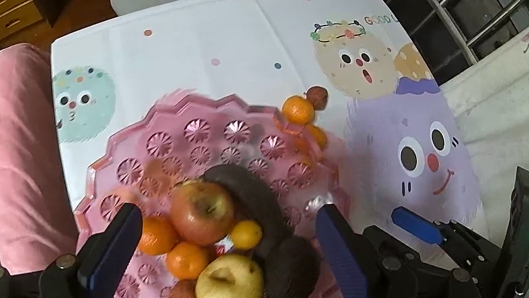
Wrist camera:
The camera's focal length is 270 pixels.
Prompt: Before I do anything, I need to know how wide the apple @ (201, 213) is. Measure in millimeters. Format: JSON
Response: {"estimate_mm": 64}

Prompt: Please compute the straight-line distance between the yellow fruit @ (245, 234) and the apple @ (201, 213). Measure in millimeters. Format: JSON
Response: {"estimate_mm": 52}

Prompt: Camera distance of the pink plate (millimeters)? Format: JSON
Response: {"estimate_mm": 292}

